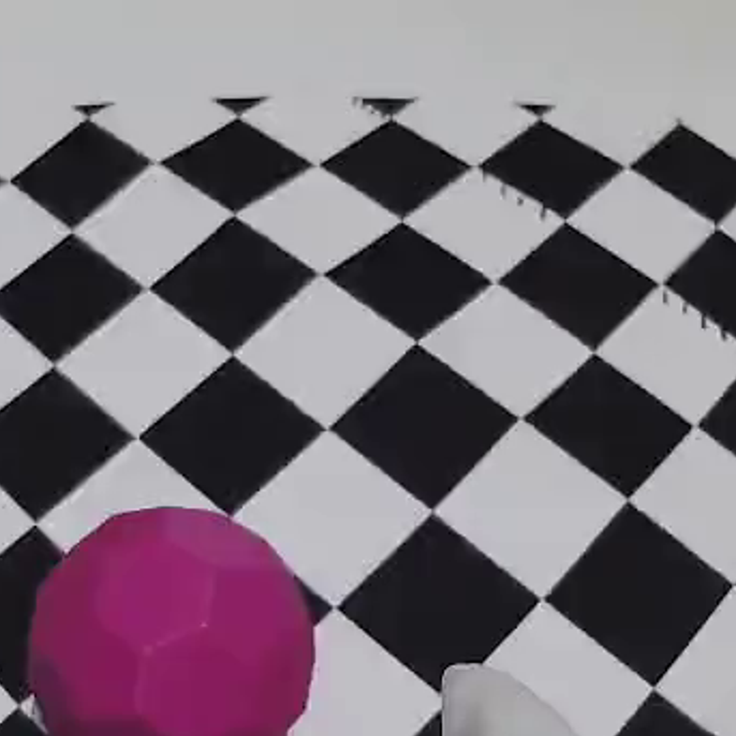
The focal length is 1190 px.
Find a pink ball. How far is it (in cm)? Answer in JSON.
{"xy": [170, 627], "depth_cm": 12.3}
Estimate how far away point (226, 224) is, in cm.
19.5
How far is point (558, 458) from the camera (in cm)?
17.1
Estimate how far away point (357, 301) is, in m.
0.186
